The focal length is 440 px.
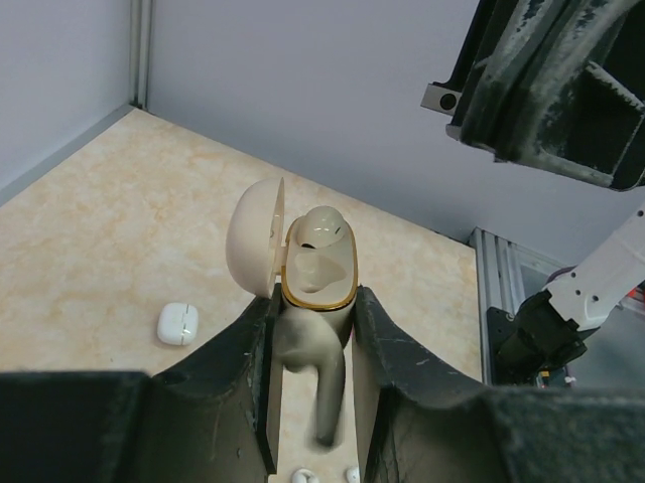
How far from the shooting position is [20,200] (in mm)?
586

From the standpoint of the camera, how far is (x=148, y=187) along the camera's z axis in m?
0.682

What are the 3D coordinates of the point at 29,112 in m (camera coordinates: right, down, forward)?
(-0.416, -0.184, 0.606)

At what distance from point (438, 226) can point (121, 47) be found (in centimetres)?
69.4

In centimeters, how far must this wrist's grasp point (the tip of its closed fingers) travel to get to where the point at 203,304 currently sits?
44.8

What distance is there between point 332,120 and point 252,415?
2.575 feet

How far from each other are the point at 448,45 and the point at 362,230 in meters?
0.332

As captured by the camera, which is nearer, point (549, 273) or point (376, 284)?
point (376, 284)

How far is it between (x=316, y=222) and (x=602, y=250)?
0.493 meters

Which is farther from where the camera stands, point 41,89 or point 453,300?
point 453,300

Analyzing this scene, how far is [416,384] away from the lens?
0.232ft

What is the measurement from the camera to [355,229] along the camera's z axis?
77.3 cm

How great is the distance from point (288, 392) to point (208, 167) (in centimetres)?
42.8

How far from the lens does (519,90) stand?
0.267ft

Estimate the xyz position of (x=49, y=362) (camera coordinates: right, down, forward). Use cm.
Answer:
(-29.0, 12.9, 45.4)

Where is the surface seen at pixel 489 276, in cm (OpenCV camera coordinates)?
(30.4, 6.4, 79.8)

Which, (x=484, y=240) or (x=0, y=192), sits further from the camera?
(x=484, y=240)

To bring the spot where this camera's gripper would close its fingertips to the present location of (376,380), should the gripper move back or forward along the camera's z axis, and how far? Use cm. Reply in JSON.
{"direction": "back", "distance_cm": 7.4}

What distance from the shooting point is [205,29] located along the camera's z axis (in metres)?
0.760

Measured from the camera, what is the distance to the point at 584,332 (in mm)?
543

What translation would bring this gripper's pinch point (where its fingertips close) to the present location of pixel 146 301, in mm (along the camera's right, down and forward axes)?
(-219, 56, 393)

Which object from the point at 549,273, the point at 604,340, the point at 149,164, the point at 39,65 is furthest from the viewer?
the point at 549,273

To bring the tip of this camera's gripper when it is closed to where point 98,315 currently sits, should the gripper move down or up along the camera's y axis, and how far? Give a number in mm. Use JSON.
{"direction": "down", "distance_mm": 68}

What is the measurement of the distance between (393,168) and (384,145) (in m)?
0.052

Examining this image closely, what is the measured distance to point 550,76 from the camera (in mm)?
82

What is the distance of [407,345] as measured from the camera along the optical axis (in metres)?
0.093

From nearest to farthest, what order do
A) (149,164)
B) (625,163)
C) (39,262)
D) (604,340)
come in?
(625,163) < (39,262) < (149,164) < (604,340)
